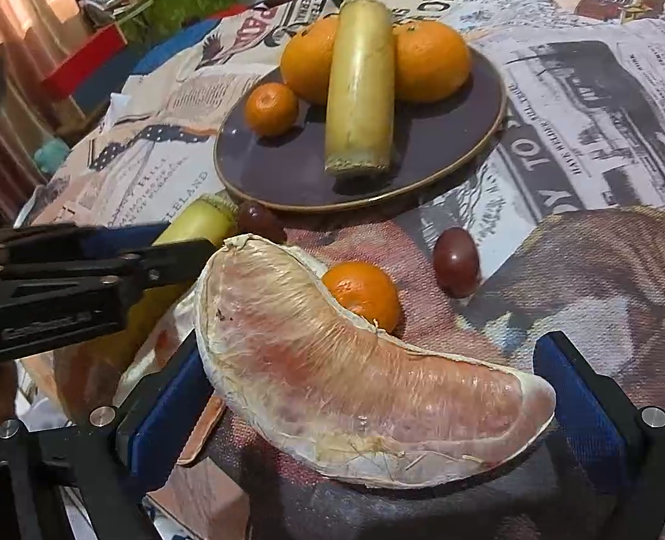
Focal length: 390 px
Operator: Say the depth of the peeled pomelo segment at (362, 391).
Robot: It's about 9.3 centimetres away.
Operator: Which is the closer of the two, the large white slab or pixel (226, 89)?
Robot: This image doesn't seem to have a large white slab in it.
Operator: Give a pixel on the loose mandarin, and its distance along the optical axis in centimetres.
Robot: (363, 293), 14.2 centimetres
